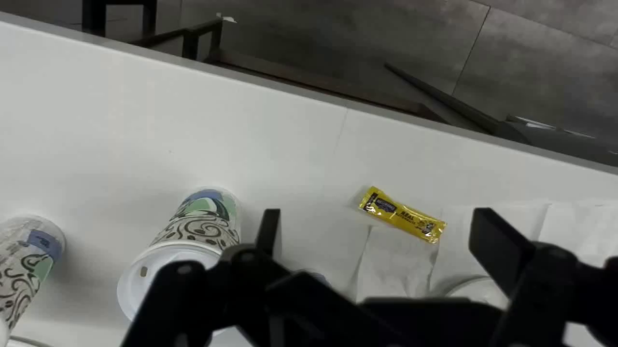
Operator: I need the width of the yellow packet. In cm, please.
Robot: 2.7 cm
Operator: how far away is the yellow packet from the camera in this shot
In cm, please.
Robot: 38.7 cm
